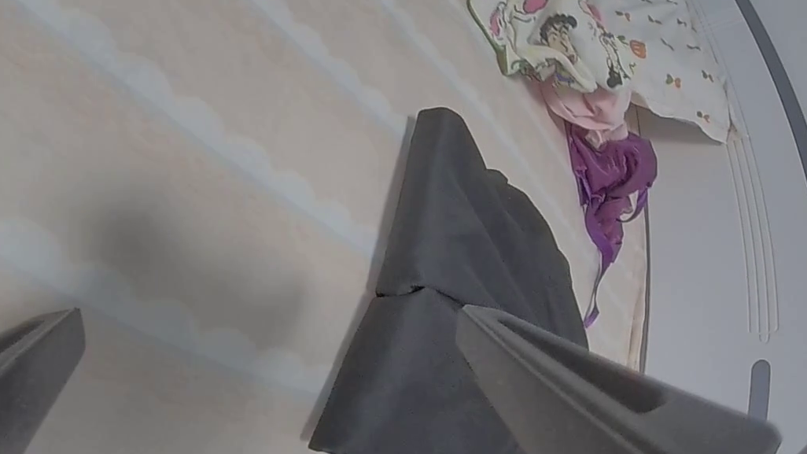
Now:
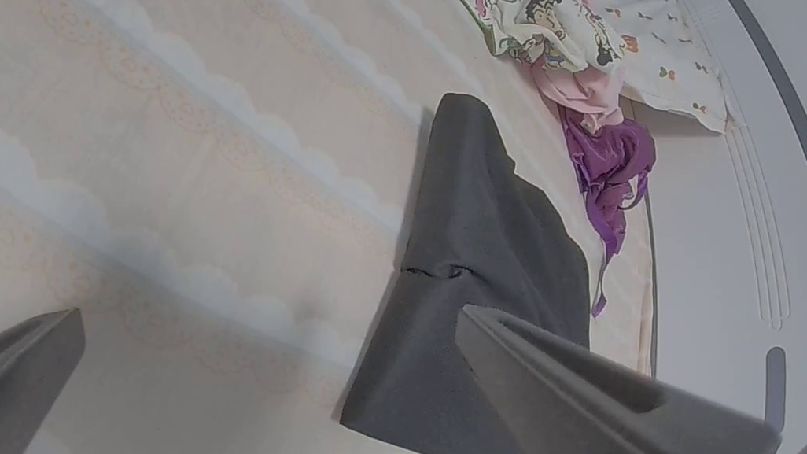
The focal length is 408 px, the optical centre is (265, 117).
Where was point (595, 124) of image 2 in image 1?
[599, 139]
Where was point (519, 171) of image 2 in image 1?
[523, 195]
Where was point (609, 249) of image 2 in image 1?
[605, 260]
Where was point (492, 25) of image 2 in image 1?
[505, 45]
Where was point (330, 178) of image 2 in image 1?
[343, 228]
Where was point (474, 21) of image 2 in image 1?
[488, 42]
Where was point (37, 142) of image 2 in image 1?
[65, 225]
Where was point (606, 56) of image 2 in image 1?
[616, 78]
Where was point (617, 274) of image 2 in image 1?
[612, 282]
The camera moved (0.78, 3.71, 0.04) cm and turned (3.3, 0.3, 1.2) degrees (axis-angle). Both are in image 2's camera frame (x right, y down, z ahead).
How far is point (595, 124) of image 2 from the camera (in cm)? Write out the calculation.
In image 1: (599, 139)
Lens distortion: too large to triangulate
Estimated depth ≈ 43.8 cm
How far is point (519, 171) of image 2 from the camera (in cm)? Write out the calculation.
In image 1: (523, 195)
Lens distortion: too large to triangulate
Estimated depth ≈ 33.4 cm
